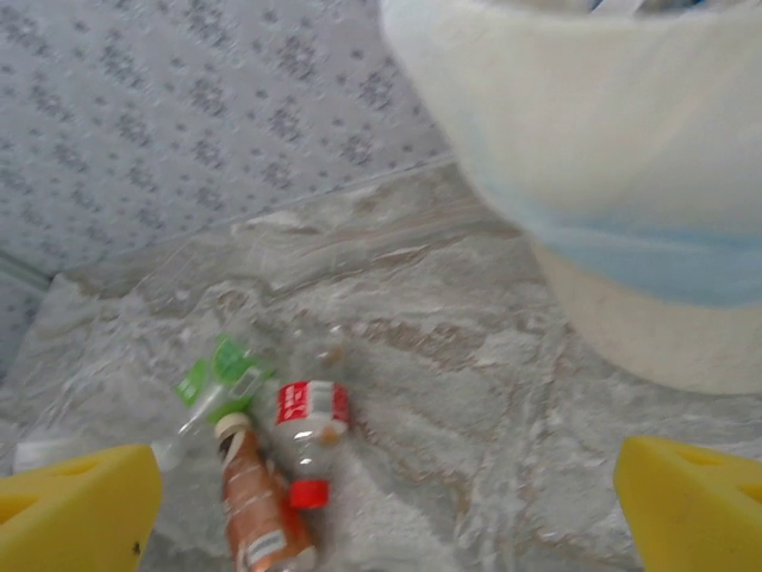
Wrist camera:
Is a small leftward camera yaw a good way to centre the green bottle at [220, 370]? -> Yes
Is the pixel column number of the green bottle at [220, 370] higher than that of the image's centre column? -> No
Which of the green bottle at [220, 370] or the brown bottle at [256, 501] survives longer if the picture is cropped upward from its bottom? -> The green bottle
